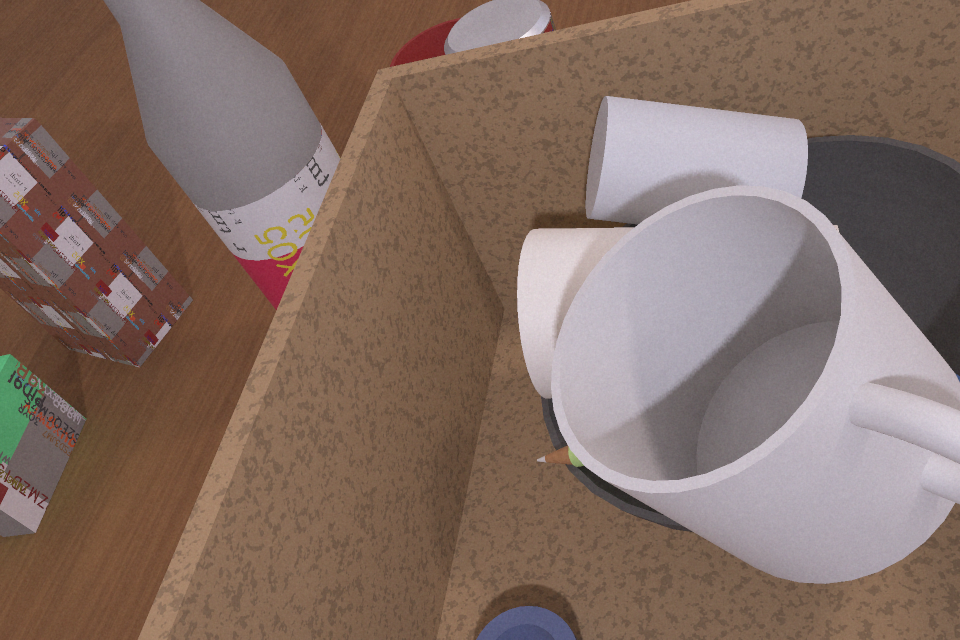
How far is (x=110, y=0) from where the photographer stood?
0.36 m

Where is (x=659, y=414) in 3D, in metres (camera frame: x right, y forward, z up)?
(0.057, 0.271, -0.030)

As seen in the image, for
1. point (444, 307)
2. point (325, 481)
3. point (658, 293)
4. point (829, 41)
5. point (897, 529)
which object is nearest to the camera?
point (897, 529)

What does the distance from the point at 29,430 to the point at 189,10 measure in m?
0.31

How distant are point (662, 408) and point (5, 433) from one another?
0.43 meters

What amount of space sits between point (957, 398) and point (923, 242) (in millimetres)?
123

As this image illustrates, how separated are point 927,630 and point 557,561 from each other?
0.15m

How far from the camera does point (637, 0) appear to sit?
2.300ft

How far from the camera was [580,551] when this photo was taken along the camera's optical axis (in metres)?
0.40

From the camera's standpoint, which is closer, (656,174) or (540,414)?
(656,174)

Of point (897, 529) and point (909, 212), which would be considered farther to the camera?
point (909, 212)

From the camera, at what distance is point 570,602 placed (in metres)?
0.38

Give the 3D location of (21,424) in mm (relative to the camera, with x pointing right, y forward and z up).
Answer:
(-288, 540, -66)

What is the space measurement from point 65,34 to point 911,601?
118.0cm

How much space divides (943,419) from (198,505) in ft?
0.68

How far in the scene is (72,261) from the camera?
55.6cm

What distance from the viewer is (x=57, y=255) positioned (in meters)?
0.55

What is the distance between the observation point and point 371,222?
1.220 ft

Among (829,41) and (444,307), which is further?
(444,307)

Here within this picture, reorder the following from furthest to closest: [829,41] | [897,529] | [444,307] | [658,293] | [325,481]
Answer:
[444,307] → [829,41] → [325,481] → [658,293] → [897,529]

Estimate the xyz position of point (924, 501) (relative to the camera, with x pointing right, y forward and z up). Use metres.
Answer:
(0.112, 0.217, -0.046)

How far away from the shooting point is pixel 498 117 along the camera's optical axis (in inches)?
16.13

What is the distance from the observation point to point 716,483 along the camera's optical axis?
189 millimetres
